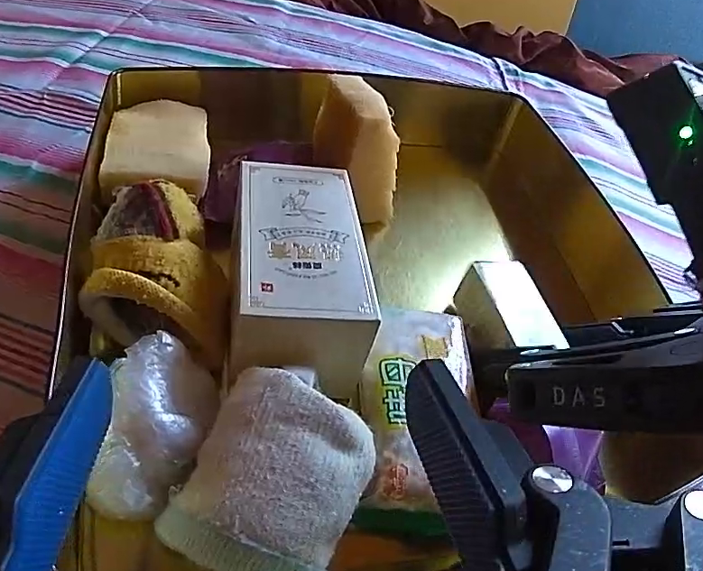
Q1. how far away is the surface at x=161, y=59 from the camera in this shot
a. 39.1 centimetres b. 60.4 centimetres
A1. a.

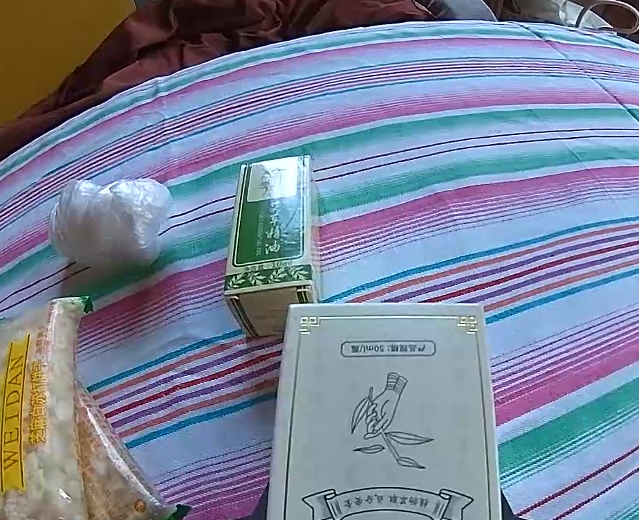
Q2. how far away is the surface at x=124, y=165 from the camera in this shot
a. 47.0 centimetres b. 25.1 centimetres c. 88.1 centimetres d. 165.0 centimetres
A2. b.

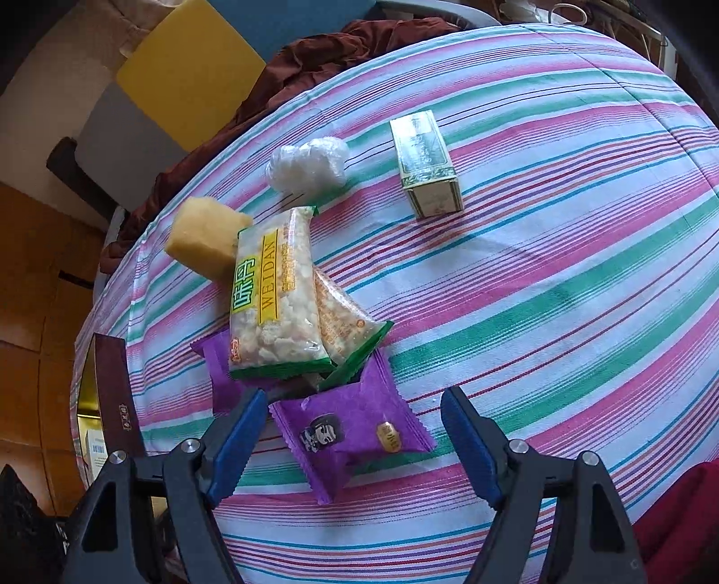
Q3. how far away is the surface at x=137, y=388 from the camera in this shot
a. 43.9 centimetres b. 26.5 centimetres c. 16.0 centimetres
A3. b.

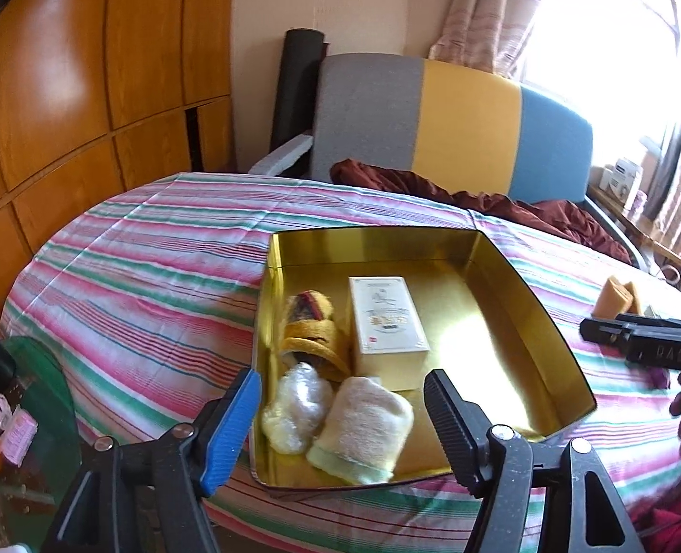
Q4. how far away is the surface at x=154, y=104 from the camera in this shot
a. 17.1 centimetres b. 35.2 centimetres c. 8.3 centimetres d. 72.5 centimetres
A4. d.

